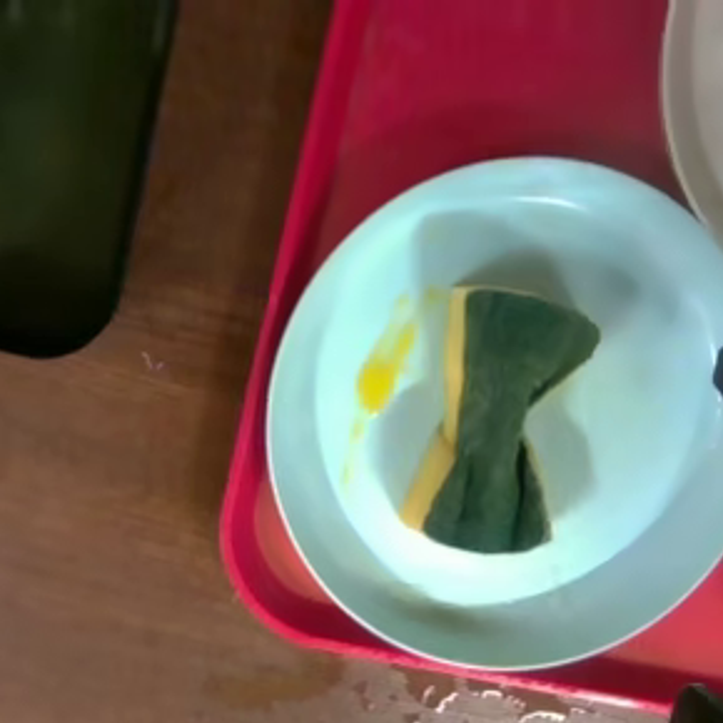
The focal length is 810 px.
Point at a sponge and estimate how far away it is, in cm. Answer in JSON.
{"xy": [522, 340], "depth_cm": 28.1}
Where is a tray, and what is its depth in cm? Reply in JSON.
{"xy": [459, 83], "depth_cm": 29.1}
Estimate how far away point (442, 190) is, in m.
0.284
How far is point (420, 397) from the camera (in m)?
0.307
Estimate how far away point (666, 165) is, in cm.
30.0
